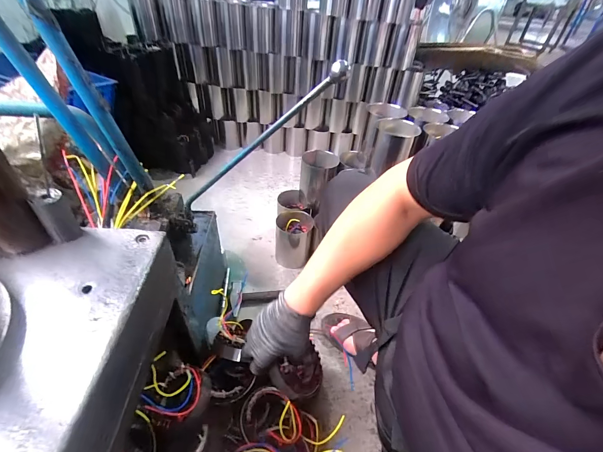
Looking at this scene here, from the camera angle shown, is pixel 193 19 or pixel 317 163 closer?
pixel 317 163

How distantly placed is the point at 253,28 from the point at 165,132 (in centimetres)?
61.3

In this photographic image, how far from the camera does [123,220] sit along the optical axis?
24.58 inches

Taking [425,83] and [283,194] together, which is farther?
[425,83]

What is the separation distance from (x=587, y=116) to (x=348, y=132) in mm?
1467

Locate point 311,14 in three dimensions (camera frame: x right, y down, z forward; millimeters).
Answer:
(43, -864, 1258)

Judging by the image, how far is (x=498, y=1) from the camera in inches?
68.47

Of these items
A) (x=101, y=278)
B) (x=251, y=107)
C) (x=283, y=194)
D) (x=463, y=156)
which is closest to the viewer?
(x=463, y=156)

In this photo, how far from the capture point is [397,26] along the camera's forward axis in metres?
1.220

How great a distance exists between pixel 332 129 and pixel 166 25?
848 millimetres

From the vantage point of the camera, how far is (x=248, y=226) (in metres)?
1.169

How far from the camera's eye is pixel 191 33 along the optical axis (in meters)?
1.300

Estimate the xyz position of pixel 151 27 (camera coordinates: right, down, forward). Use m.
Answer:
(-0.633, -0.843, 1.322)

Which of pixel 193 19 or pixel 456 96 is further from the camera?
pixel 456 96

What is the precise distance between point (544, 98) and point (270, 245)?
3.105ft

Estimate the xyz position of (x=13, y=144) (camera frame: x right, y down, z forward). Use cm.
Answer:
(-54.0, -15.3, 58.8)

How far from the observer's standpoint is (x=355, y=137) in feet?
5.127

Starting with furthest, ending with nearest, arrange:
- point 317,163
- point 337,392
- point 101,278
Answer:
point 317,163
point 337,392
point 101,278

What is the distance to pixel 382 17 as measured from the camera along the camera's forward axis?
3.897 feet

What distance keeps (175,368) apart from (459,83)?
1844 mm

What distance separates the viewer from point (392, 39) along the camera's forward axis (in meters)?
1.240

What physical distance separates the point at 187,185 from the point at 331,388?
3.497 feet

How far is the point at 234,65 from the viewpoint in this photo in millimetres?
1341
